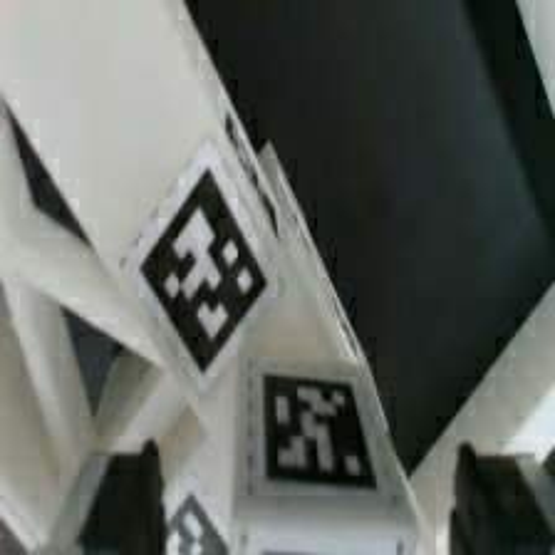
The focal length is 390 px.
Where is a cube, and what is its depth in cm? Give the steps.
Pixel: (318, 471)
Edge pixels: (236, 458), (395, 458)
Apparent span = 395 - 236 = 159 px
Actual span ≈ 2.7 cm
Distance from the camera = focal length × actual span / apparent span = 390 × 2.7 / 159 = 6.6 cm
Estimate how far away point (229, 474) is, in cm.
10.2
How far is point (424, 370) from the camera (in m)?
0.216
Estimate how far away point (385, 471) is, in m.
0.065
